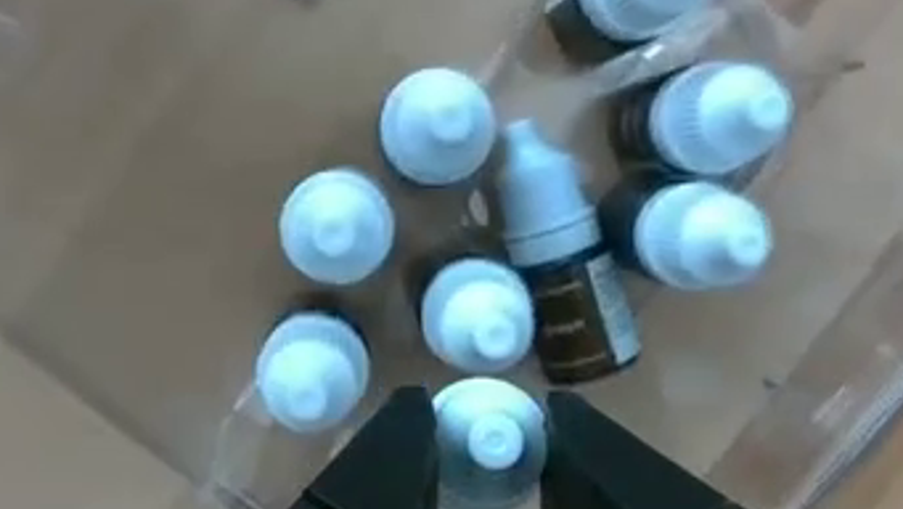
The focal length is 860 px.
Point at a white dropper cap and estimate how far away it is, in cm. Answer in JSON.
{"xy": [334, 216], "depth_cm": 13.4}
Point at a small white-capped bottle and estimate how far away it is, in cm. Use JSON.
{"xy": [493, 449], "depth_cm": 9.5}
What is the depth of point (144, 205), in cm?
16.5
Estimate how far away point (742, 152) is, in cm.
13.4
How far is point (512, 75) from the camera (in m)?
0.168
